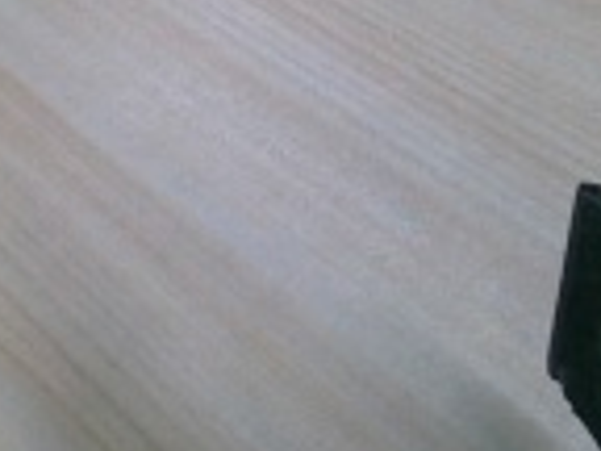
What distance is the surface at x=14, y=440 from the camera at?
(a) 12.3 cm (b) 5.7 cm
(a)
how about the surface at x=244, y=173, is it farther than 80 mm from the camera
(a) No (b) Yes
(b)
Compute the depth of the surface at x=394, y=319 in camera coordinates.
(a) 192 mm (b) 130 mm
(b)
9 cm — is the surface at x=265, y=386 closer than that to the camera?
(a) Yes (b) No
(b)
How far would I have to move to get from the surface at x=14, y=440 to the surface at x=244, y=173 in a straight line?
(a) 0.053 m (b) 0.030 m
(a)
